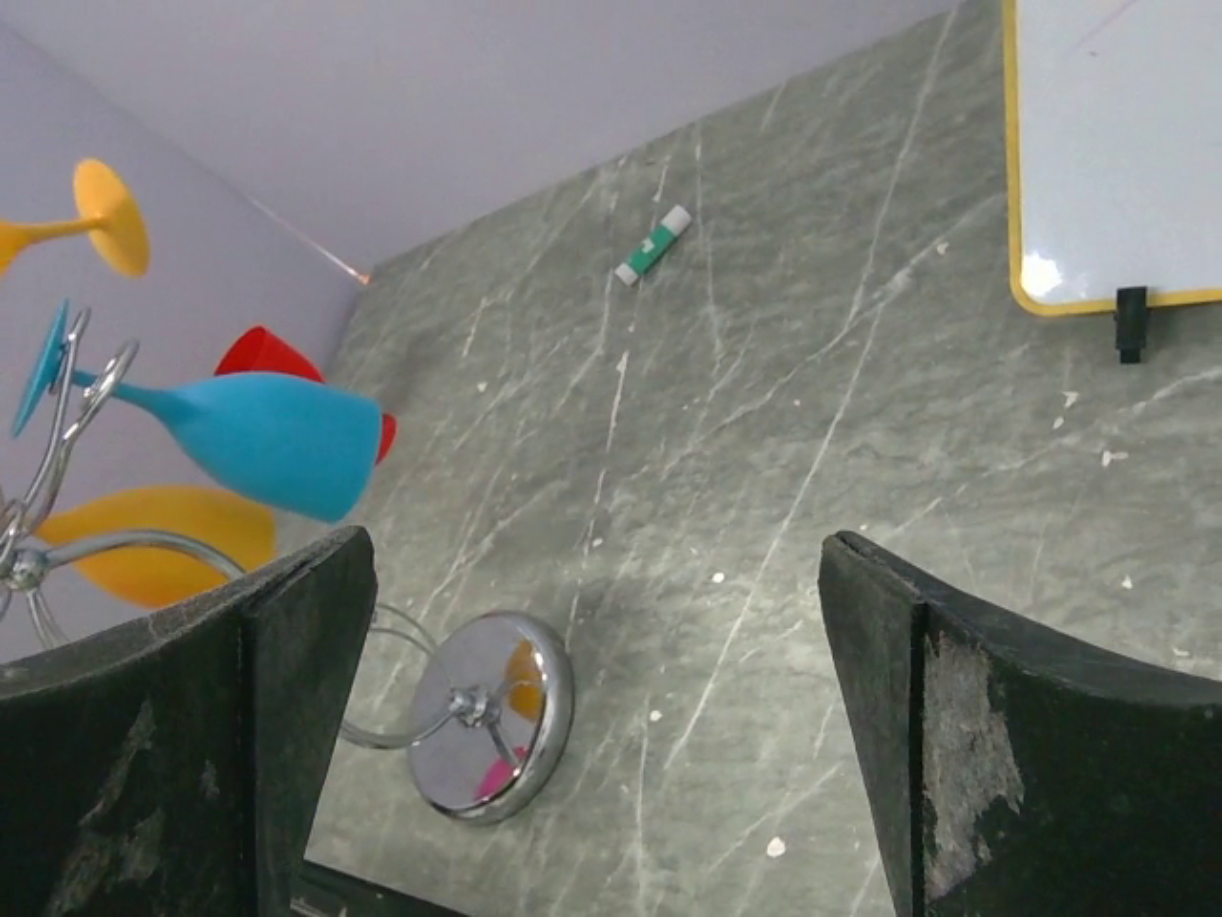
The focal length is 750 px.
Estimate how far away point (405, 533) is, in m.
0.711
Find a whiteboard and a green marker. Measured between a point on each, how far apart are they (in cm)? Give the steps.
Whiteboard: at (1114, 81), depth ~ 37.5 cm
Green marker: at (676, 220), depth ~ 66.4 cm
Offset across the image ~ 20.2 cm
Depth offset = 66.4 - 37.5 = 28.9 cm
Total distance = sqrt(offset across the image**2 + depth offset**2) = sqrt(20.2**2 + 28.9**2) = 35.3 cm
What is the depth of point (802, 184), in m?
0.612
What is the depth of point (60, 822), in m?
0.066
